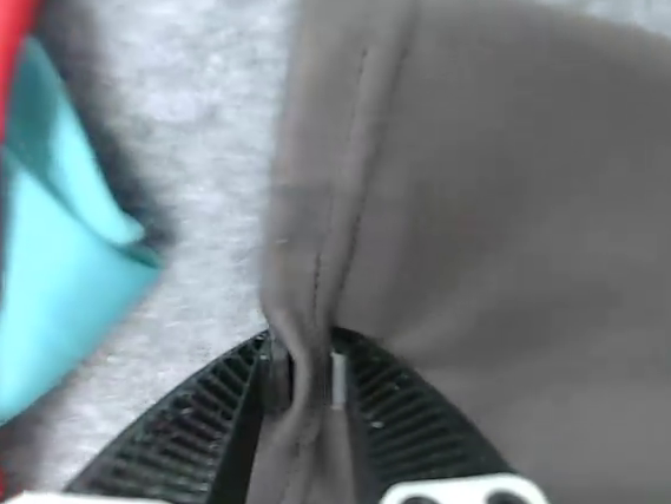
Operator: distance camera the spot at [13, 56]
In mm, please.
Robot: 76 millimetres.
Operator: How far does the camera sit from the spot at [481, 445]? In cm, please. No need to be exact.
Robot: 9 centimetres.
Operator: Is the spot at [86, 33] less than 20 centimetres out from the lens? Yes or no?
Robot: Yes.
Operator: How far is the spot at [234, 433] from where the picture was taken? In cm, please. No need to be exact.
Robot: 9 centimetres.
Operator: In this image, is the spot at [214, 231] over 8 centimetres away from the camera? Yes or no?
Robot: Yes.
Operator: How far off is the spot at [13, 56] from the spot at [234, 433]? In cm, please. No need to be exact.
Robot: 7 centimetres.
